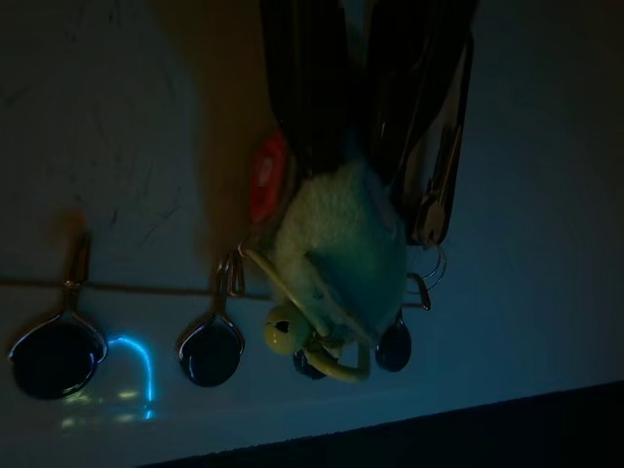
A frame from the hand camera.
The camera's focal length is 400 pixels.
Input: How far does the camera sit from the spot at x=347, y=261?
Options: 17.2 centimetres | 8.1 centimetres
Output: 8.1 centimetres
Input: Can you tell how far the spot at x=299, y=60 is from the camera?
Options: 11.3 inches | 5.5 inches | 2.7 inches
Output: 2.7 inches
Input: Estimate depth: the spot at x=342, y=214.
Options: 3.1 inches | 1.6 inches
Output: 3.1 inches
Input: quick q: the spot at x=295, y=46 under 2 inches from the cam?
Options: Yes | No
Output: No
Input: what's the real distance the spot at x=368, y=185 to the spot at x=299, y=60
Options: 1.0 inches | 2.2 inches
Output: 1.0 inches
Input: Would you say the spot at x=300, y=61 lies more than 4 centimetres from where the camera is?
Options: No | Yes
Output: Yes
